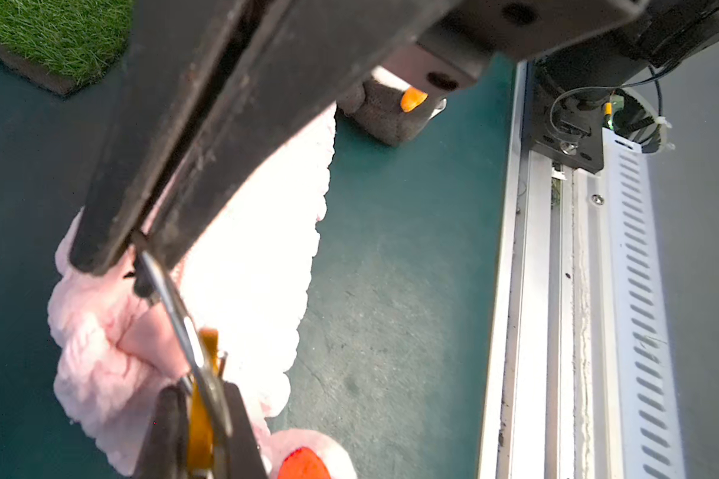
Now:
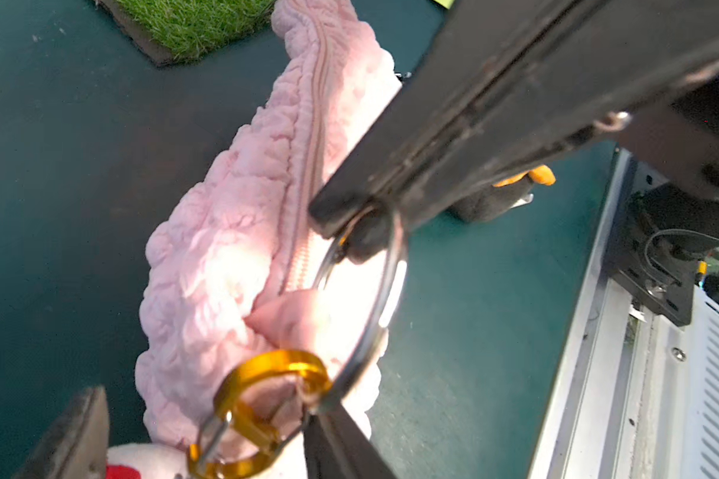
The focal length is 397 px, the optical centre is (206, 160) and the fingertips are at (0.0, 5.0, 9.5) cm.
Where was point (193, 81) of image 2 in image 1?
[102, 99]
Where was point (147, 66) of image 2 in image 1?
[52, 101]
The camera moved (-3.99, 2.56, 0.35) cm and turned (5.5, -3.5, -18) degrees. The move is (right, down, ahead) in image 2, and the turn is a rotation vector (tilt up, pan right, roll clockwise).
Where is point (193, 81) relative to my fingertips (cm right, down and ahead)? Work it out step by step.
Same point in image 1: (102, 99)
Lens distortion: small
With the camera's turn undone = (102, 99) rotated by (-5.5, 3.5, 18) degrees = (146, 113)
Parallax in x = 146 - 193 = -47 px
Pixels from centre = 146 - 206 = -60 px
Depth = (focal length × move right - pixels from centre × move ahead) / parallax = (397 × (-3.99) - (-60) × 0.35) / (-47) = (-1584.03 - (-21)) / (-47) = -1563.03 / (-47) = 33.3 cm
Right of the camera ≈ -1.1 cm
Down from the camera ≈ -6.2 cm
Offset = (right, down, depth) - fingertips = (-1.1, -6.2, 33.3) - (0.0, 5.0, 9.5) = (-1.1, -11.2, 23.8) cm
Between the fingers? no
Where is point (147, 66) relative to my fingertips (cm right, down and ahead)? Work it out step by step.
Same point in image 1: (52, 101)
Lens distortion: small
With the camera's turn undone = (52, 101) rotated by (-5.5, 3.5, 18) degrees = (100, 100)
Parallax in x = 100 - 147 = -47 px
Pixels from centre = 100 - 206 = -106 px
Depth = (focal length × move right - pixels from centre × move ahead) / parallax = (397 × (-3.99) - (-106) × 0.35) / (-47) = (-1584.03 - (-37.1)) / (-47) = -1546.93 / (-47) = 32.9 cm
Right of the camera ≈ -4.9 cm
Down from the camera ≈ -7.3 cm
Offset = (right, down, depth) - fingertips = (-4.9, -7.3, 32.9) - (0.0, 5.0, 9.5) = (-4.9, -12.3, 23.4) cm
Between the fingers? no
